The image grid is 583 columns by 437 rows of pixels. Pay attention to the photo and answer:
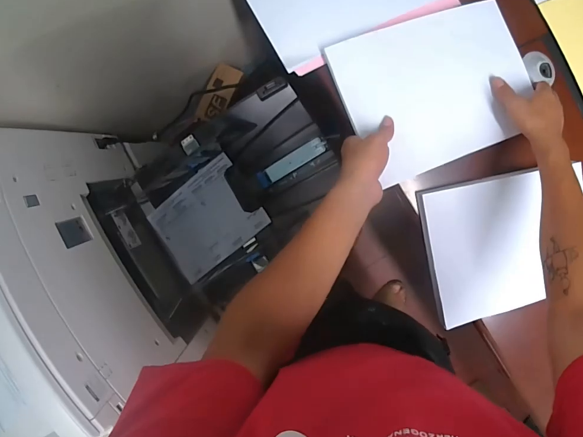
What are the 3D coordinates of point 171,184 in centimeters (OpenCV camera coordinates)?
(-31.7, -8.3, 90.4)

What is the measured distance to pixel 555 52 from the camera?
432 millimetres

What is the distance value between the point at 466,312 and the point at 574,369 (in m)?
0.29

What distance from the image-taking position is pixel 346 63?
18.52 inches

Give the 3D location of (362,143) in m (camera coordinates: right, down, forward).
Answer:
(0.084, -0.092, 0.428)

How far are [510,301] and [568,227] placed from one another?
0.22 metres

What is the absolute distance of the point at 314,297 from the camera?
390 mm

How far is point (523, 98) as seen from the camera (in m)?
0.39

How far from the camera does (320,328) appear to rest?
529mm

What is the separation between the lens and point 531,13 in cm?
42.6

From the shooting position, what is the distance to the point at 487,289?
18.99 inches

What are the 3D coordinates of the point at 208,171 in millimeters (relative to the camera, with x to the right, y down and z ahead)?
(-213, -113, 898)

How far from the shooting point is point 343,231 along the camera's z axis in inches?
15.77

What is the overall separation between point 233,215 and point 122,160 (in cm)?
35.7

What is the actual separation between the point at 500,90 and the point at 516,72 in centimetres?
4.9

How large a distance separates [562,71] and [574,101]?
59 mm

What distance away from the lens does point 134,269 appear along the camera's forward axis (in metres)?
0.77
